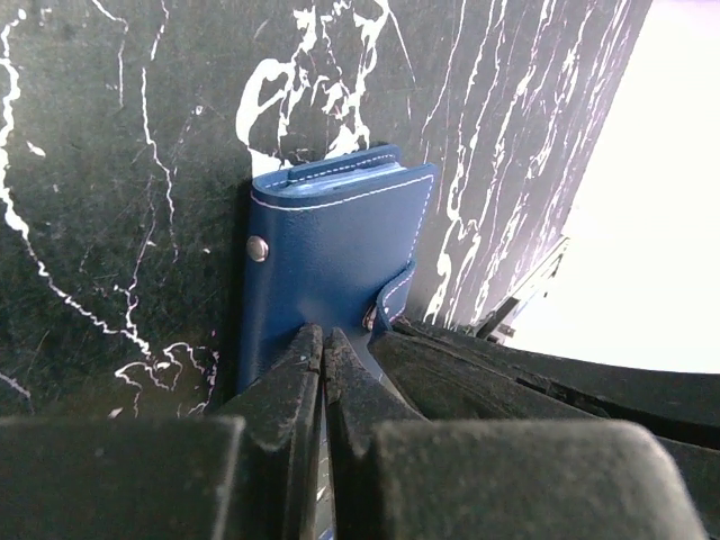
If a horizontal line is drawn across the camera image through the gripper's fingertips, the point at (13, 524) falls below it.
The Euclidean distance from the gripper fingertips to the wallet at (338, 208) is 1.6in.
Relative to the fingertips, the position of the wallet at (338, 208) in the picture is higher.
